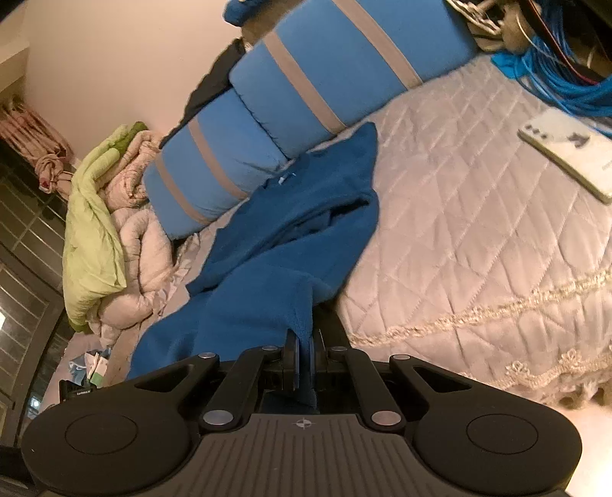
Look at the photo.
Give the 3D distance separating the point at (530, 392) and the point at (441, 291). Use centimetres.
~12.3 cm

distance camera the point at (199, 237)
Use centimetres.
That's 101.8 cm.

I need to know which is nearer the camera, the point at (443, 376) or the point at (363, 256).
The point at (443, 376) is closest.

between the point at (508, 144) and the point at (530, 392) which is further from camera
The point at (508, 144) sits farther back.

